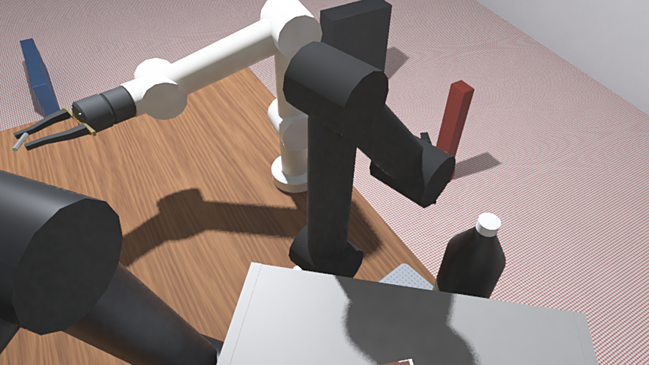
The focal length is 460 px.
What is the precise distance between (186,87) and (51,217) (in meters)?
0.66

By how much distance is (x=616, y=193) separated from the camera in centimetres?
239.9

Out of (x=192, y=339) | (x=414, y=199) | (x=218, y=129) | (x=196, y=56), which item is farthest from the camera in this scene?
(x=218, y=129)

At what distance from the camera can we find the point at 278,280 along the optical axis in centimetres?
64.5

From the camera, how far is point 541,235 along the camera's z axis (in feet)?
7.22

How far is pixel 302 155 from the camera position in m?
1.05

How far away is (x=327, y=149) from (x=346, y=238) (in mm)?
195

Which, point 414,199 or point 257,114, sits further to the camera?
point 257,114

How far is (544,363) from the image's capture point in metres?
0.57

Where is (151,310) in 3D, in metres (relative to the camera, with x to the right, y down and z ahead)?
(-0.168, 0.125, 0.451)

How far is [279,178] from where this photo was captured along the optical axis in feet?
3.56

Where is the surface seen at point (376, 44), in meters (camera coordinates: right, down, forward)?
(0.314, -0.836, 2.807)

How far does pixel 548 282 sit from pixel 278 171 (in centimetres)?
149.1

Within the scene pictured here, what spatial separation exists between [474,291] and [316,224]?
255 mm

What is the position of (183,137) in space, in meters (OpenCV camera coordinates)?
(-0.377, -0.119, 1.238)

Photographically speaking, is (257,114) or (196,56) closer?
(196,56)

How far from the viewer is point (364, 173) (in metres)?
2.48

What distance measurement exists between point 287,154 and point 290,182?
72 mm

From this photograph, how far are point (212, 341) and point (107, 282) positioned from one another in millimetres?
386

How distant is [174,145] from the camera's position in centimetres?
121.7

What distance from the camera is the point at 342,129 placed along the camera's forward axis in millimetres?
511

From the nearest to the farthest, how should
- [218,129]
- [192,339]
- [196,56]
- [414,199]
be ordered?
[192,339], [414,199], [196,56], [218,129]
